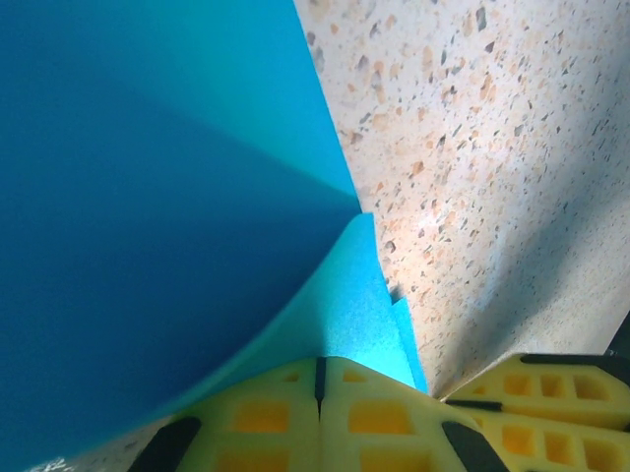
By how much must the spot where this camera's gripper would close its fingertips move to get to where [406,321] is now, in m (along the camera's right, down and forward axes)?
(0.025, -0.009, 0.019)

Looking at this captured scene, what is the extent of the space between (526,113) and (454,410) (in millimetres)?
84

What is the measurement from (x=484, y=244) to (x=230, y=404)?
0.095 metres

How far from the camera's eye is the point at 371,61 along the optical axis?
66mm

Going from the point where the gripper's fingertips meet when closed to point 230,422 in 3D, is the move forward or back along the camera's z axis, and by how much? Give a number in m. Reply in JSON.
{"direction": "back", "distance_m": 0.028}

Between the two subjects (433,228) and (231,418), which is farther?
(433,228)

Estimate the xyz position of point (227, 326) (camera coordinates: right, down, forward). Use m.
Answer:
(-0.016, 0.017, 0.070)

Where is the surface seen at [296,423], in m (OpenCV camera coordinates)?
(-0.003, 0.031, 0.063)

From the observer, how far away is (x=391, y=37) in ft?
0.217

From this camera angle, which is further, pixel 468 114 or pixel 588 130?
pixel 588 130

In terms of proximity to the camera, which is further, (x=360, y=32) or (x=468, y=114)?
(x=468, y=114)

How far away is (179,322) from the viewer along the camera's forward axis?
0.064 m

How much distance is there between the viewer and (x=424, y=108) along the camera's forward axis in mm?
79

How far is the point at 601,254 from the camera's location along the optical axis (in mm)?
242

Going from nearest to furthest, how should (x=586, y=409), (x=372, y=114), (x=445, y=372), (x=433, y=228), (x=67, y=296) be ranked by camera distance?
(x=67, y=296), (x=372, y=114), (x=433, y=228), (x=586, y=409), (x=445, y=372)

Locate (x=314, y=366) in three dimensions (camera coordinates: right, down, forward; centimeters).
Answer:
(0.0, 2.8, 8.3)

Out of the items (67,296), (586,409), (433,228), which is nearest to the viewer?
(67,296)

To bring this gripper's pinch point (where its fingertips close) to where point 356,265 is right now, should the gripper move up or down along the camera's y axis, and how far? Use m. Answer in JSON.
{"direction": "up", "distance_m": 0.028}

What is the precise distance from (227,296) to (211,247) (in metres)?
0.011

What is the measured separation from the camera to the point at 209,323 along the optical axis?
0.067m

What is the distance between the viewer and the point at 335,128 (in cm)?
6.7

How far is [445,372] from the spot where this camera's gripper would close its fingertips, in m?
0.082

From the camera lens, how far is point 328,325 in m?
0.088

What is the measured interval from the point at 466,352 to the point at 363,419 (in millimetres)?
103

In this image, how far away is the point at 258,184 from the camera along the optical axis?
0.203 ft

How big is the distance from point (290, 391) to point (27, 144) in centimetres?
5.7
